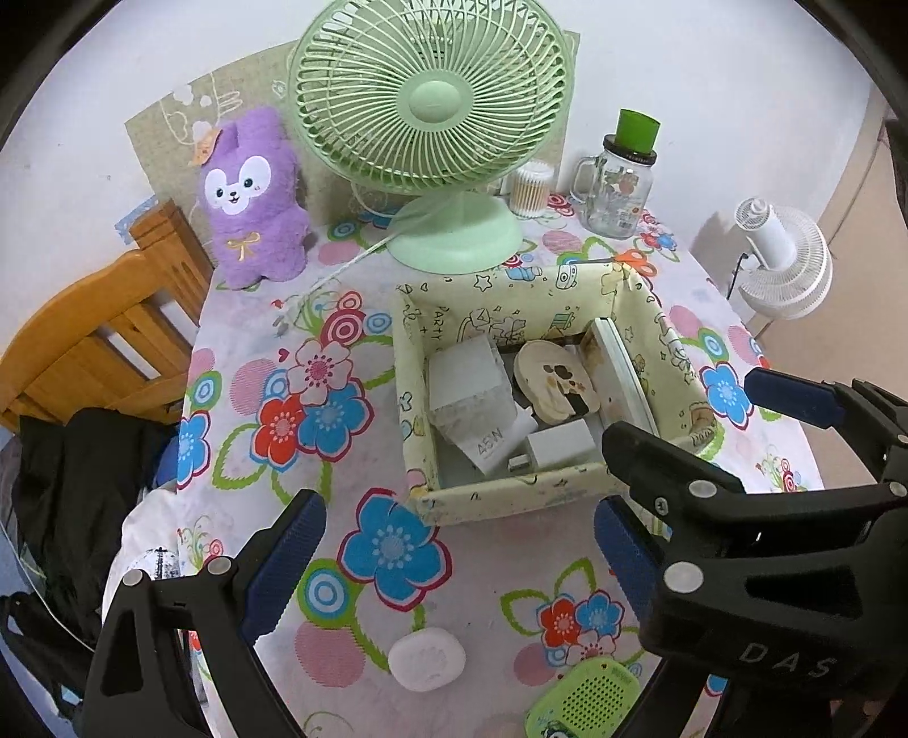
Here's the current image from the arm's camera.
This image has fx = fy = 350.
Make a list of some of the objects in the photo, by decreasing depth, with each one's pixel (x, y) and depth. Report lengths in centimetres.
- cotton swab container: [532, 184], 39.5 cm
- glass mason jar: [614, 205], 37.6 cm
- purple plush toy: [249, 179], 27.9 cm
- fabric storage box: [431, 316], 26.0 cm
- white small box: [558, 447], 23.4 cm
- white small box: [471, 397], 22.2 cm
- white oval soap: [426, 659], 18.9 cm

